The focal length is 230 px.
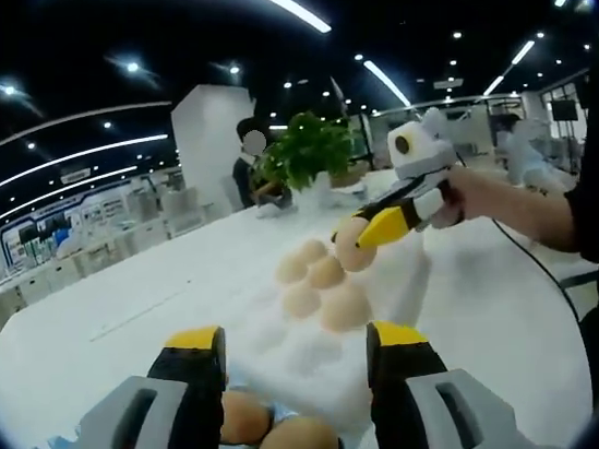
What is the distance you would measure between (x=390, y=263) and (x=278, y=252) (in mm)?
272

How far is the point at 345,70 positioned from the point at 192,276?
462.8 cm

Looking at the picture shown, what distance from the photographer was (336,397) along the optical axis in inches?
4.34

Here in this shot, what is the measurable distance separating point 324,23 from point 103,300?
2980mm

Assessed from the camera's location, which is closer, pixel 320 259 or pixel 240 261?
pixel 320 259

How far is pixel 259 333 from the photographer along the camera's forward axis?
0.620 ft

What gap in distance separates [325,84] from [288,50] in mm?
1448

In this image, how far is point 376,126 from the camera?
17.207 feet

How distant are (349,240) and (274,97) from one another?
189.64 inches

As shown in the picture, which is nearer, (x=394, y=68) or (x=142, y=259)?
(x=142, y=259)

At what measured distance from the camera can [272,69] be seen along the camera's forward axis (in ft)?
10.818

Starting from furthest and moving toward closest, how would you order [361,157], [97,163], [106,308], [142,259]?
[97,163] > [361,157] > [142,259] > [106,308]

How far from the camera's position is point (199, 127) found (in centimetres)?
303.4

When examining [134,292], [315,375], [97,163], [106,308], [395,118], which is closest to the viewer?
[315,375]

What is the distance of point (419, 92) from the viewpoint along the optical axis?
184.23 inches

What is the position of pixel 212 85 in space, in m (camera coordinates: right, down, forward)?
(-1.347, -2.161, 2.954)

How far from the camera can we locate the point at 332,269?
0.832ft

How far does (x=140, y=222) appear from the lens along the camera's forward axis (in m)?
2.668

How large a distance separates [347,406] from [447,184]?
0.229 metres

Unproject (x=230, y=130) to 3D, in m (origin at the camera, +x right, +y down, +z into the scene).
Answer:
(-1.062, -1.458, 3.274)

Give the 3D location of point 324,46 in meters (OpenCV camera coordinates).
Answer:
(0.437, -2.859, 2.909)

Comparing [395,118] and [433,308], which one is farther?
[395,118]

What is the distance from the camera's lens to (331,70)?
11.966 ft
